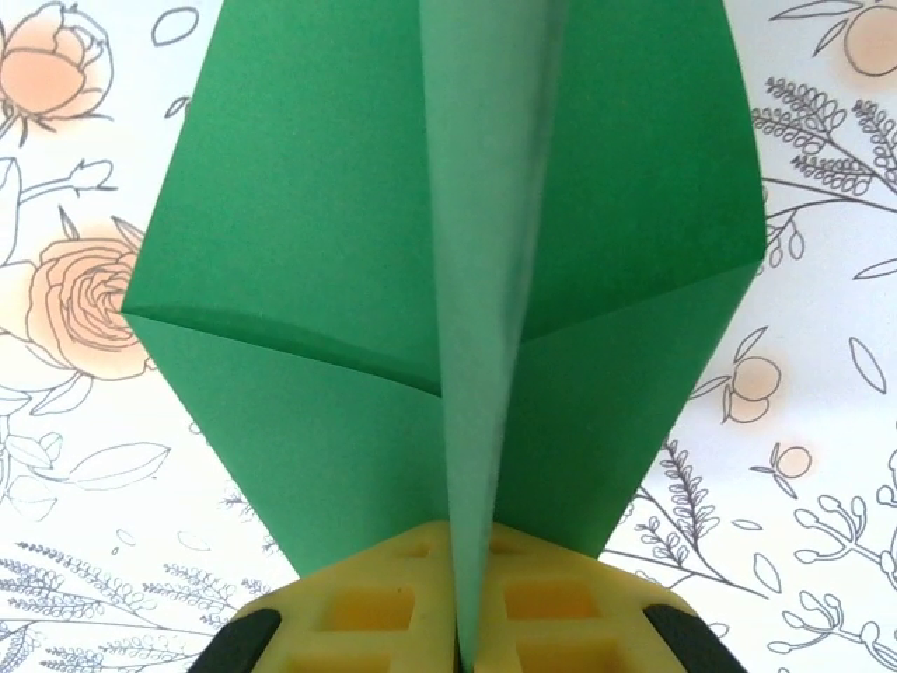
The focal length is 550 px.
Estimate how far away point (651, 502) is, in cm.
11.0
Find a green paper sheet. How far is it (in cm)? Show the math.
Position in the image: (379, 223)
Edge pixels: (191, 113), (690, 387)
Size in pixels = sqrt((690 - 191)**2 + (387 - 113)**2) = 569 px
Physical size ~ 8.4 cm
Distance = focal length * physical size / size in pixels = 550 * 8.4 / 569 = 8.1 cm
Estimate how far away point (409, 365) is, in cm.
8.3
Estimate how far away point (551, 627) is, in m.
0.06
